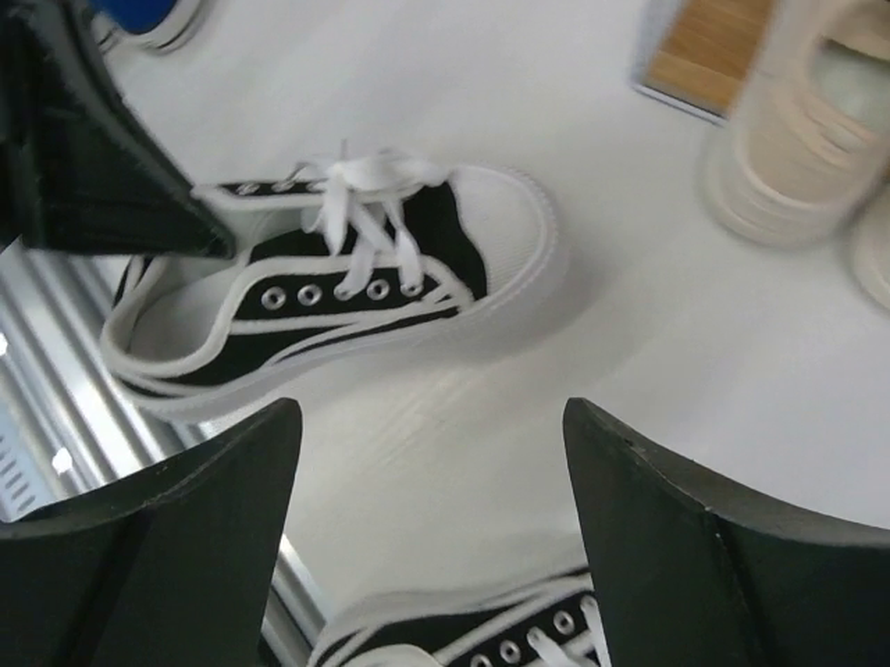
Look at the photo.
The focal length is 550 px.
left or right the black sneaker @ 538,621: right
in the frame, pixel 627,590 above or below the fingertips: below
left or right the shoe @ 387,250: left
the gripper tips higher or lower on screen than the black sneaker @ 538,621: higher
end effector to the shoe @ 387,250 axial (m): 0.10
